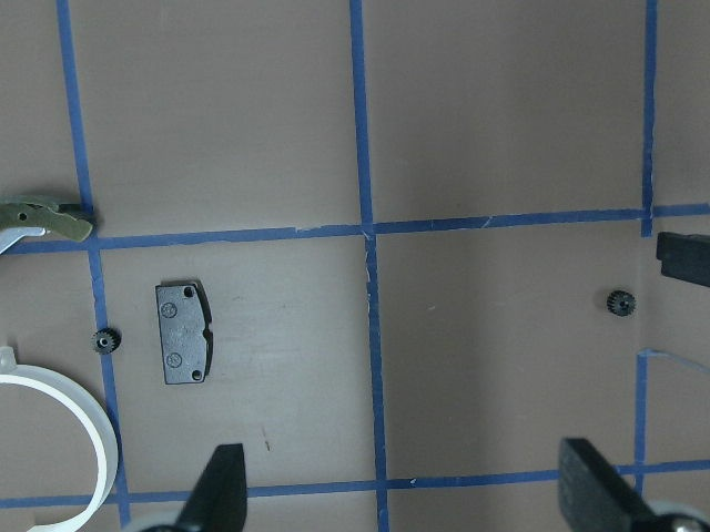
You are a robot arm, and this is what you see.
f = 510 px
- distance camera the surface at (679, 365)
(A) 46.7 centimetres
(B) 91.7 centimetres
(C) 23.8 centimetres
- A
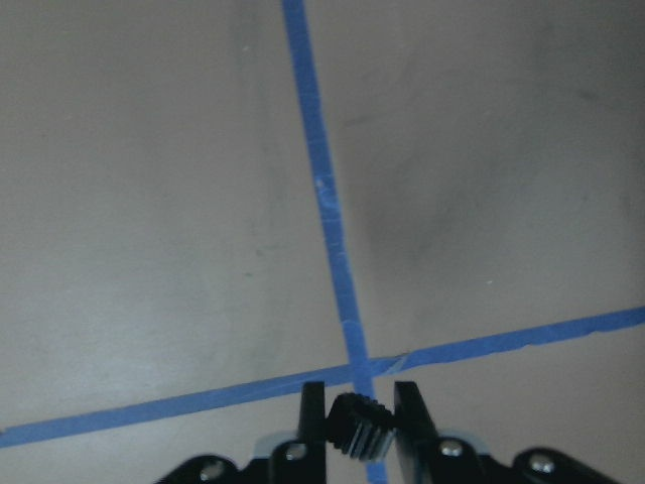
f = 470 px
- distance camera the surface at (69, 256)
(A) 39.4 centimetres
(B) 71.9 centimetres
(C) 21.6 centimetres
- C
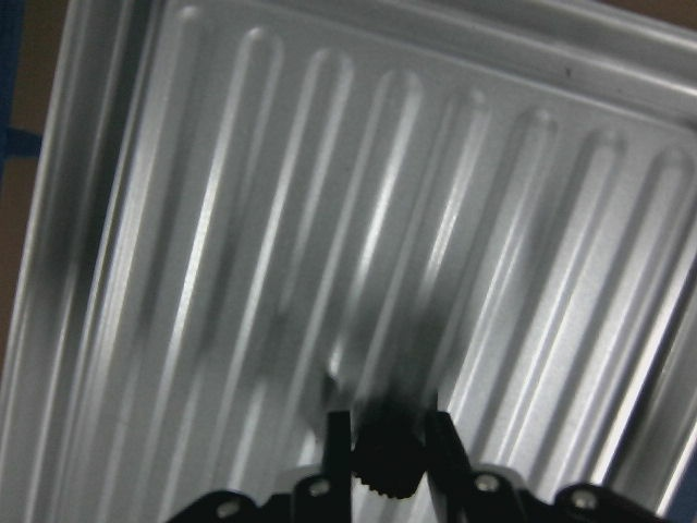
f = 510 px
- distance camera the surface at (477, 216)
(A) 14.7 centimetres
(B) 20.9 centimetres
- A
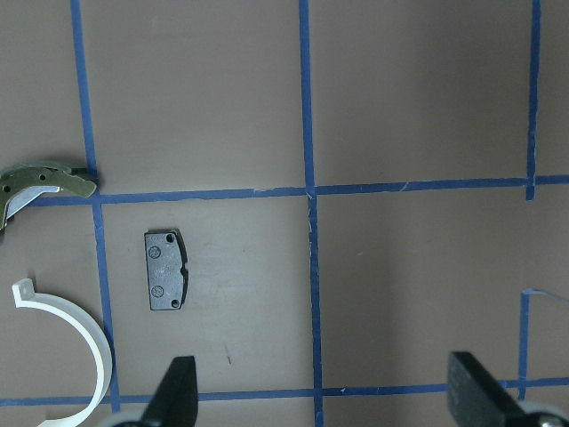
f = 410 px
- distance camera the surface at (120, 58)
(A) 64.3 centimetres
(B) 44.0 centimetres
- B
